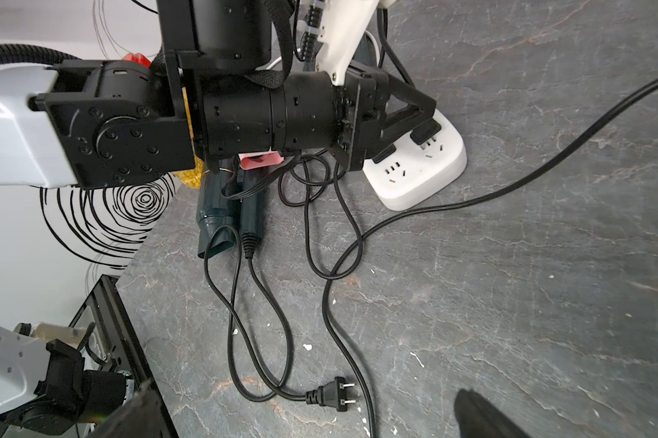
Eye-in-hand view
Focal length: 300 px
Q: Tell me how the hand must move, in its own frame, to be at the white power strip at x=418, y=169. (in cm) Use a full sentence.
A: Getting the fingertips onto the white power strip at x=418, y=169 requires moving 11.1 cm to the right, 0.3 cm up and 24.6 cm forward.
Q: On which side, left or right, of the fingers is the black plug at x=330, y=396? Use a full sentence.
A: In this image, the black plug at x=330, y=396 sits on the gripper's right.
Q: Teleop check — nudging the hand 6.5 cm forward, would it still be short of the black plug at x=330, y=396? Return a boolean.
A: true
